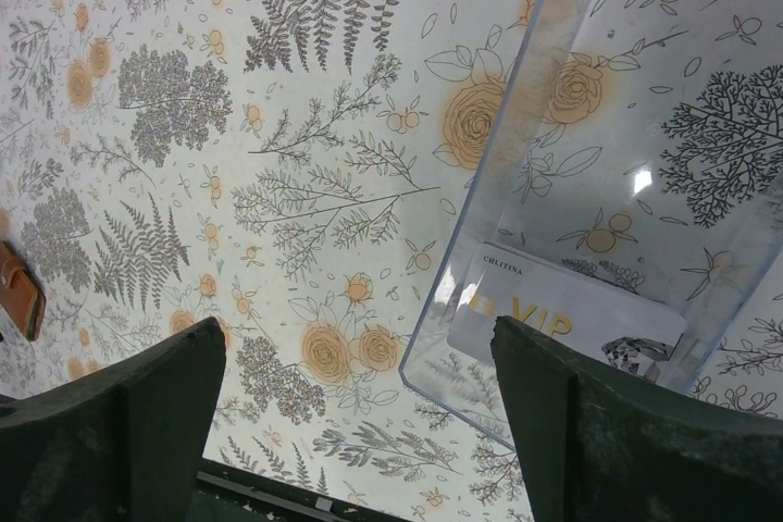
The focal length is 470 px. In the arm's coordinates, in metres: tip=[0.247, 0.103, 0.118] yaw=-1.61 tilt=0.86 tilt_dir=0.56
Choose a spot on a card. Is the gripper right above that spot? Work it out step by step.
Card: at (601, 320)
Spot straight below the gripper: (462, 273)
Gap right in the picture ≈ 0.061 m
Gap up in the picture ≈ -0.013 m
Picture right, in the arm's axes = (cos(yaw), sin(yaw)) = (cos(-1.61), sin(-1.61)) = (-0.039, -0.999)
Picture up, in the arm's axes = (-sin(yaw), cos(yaw)) = (0.999, -0.039)
Move = gap right · picture right + gap up · picture up = 0.061 · (-0.039, -0.999) + (-0.013) · (0.999, -0.039) = (-0.015, -0.060) m
New position = tip + move = (0.247, 0.103) + (-0.015, -0.060) = (0.232, 0.043) m
Distance to move = √((-0.015)² + (-0.060)²) = 0.062 m
Lined up (within 0.02 m)? 0.062 ≥ 0.02, so no
